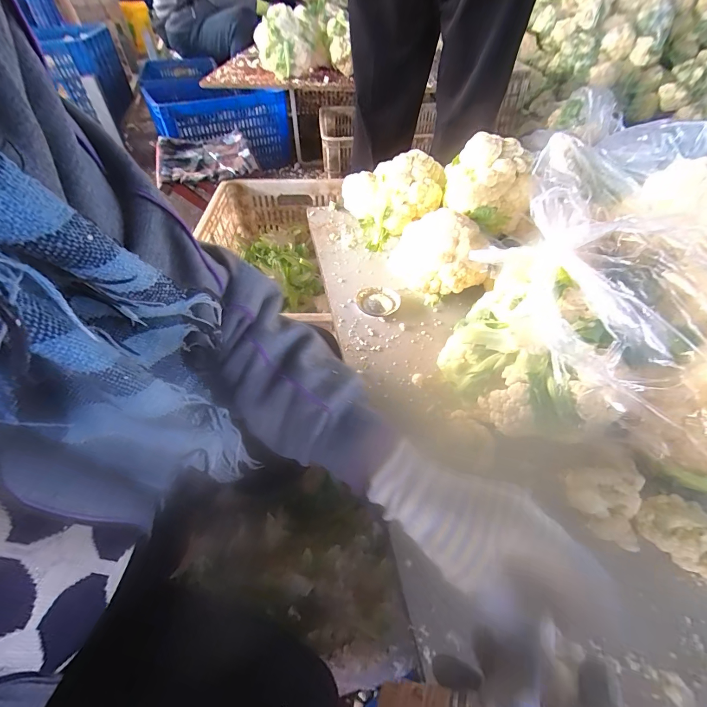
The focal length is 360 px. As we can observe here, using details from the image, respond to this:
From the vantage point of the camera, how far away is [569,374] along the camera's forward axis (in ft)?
1.01

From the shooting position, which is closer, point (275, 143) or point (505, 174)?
point (505, 174)

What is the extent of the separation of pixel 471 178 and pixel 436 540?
457mm

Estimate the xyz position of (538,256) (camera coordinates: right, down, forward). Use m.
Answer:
(0.206, -0.108, 0.395)

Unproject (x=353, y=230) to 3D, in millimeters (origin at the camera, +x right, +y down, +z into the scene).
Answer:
(0, -235, 679)

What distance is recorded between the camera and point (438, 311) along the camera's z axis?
53.6 centimetres

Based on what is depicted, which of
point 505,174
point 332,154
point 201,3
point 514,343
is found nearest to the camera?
point 514,343

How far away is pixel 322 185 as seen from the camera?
901 millimetres

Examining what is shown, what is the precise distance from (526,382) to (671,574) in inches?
8.17

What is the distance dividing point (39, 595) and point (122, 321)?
0.428ft

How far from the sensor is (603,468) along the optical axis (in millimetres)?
333

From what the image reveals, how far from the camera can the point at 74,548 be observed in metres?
0.18

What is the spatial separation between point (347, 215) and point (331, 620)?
68.9 cm

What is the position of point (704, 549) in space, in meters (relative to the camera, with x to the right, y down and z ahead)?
(0.303, 0.169, 0.307)

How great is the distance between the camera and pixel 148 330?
0.17 m

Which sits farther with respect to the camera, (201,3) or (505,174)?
(201,3)

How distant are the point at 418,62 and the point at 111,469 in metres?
0.98

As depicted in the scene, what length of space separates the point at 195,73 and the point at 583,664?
2461 millimetres

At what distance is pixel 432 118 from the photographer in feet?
4.64

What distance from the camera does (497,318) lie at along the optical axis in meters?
0.38

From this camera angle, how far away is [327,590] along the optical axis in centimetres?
51.7

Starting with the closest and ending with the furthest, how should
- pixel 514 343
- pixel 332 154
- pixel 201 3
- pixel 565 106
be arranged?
pixel 514 343 < pixel 332 154 < pixel 565 106 < pixel 201 3

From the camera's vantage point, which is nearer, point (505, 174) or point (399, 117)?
point (505, 174)
